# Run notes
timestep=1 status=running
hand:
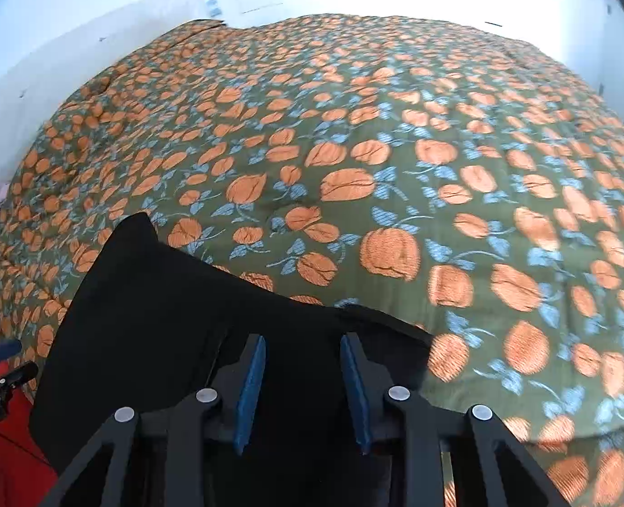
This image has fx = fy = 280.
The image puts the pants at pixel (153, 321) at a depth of 22 centimeters.
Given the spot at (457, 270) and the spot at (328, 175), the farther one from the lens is the spot at (328, 175).
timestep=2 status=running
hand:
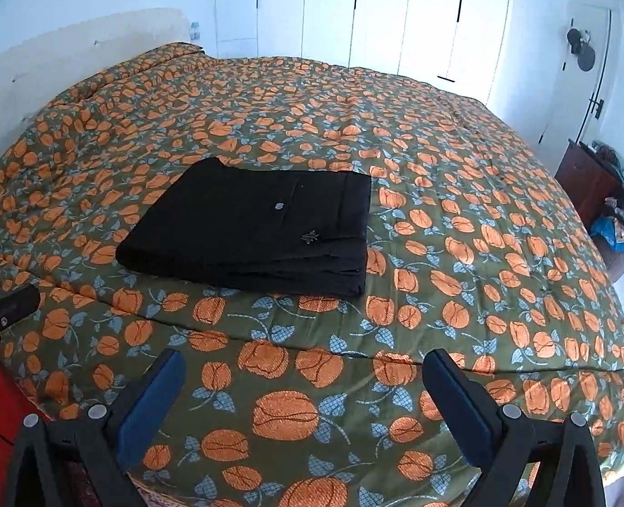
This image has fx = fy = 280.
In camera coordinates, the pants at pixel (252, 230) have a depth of 35 centimeters.
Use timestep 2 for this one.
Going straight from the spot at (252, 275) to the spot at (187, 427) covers 18 centimeters.
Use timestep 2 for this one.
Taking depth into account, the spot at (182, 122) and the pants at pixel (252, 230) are 63 centimeters apart.
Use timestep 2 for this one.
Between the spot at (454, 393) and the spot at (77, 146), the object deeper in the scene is the spot at (77, 146).
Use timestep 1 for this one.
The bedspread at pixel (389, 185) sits 26 centimeters from the camera.
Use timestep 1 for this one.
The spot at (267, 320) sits 20 centimeters from the camera.
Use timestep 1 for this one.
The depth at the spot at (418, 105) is 35 centimeters.
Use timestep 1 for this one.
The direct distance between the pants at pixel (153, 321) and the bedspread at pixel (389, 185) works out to 26 centimeters.
